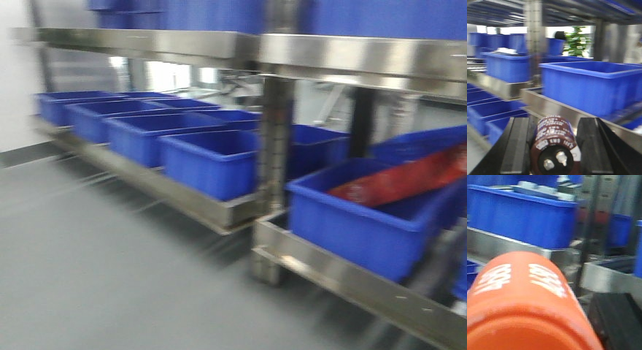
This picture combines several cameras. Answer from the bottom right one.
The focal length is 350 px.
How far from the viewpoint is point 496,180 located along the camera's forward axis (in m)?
1.716

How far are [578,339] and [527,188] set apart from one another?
42.87 inches

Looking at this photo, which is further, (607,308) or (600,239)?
(600,239)

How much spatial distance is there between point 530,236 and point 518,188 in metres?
0.170

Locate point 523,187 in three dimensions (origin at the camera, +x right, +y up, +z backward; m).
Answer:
(-0.099, 0.249, -1.139)

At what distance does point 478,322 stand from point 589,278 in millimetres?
968

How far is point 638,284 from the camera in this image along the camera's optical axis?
97.2 centimetres

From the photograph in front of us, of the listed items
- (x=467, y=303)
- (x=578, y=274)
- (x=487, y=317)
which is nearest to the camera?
(x=487, y=317)

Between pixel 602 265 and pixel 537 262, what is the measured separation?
92.1 cm

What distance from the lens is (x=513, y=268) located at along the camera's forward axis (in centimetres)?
13.3

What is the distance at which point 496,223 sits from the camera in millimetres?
1193

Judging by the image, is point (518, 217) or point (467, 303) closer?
point (467, 303)

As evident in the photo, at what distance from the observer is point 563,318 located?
0.089 m

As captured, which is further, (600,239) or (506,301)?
(600,239)

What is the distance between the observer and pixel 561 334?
87 millimetres

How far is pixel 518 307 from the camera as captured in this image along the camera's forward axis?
8.8 cm

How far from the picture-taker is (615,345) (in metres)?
0.098

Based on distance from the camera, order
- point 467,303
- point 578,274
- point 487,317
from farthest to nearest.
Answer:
point 578,274
point 467,303
point 487,317

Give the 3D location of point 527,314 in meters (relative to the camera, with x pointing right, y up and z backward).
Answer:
(-0.007, -0.013, -0.087)

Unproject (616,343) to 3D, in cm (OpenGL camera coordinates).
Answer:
(1.6, -2.1, -9.8)

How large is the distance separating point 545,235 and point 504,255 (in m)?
0.947

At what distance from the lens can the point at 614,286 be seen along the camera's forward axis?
1.003 m
